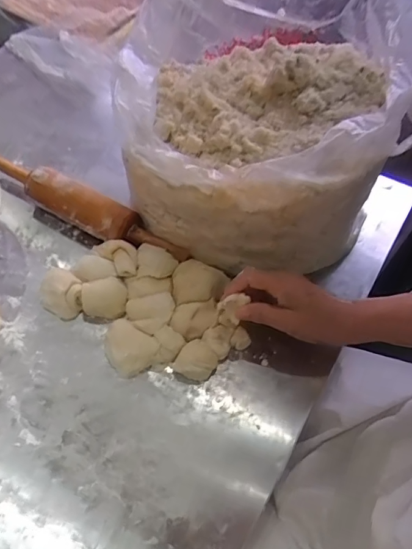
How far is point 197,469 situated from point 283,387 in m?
0.14

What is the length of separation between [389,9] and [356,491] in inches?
20.22

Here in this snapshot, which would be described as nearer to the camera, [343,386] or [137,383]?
[137,383]

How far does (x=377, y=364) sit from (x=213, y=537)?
323 mm

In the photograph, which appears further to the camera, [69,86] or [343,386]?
[69,86]

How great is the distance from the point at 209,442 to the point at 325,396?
0.17 m

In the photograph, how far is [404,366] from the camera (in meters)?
0.58

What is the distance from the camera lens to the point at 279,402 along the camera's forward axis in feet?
1.56

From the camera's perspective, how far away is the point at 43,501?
0.39 m

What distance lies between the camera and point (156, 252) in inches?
21.26

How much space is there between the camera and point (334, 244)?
0.52 m

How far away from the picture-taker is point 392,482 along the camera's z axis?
37.9 centimetres

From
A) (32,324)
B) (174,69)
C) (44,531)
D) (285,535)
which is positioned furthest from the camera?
(174,69)

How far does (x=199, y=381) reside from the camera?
477 millimetres

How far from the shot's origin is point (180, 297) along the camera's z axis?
1.665 feet

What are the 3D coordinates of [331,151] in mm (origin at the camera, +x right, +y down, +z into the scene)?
(115, -112, 415)

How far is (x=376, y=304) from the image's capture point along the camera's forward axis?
1.526ft

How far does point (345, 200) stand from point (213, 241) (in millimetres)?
150

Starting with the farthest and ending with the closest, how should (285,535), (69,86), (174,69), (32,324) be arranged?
1. (69,86)
2. (174,69)
3. (32,324)
4. (285,535)

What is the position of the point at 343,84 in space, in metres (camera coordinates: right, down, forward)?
(0.145, -0.200, 0.488)

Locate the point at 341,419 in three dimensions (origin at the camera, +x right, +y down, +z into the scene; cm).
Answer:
(16.5, 17.9, 51.2)

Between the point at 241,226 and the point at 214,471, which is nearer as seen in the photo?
the point at 214,471

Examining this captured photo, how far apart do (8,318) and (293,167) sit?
379 mm
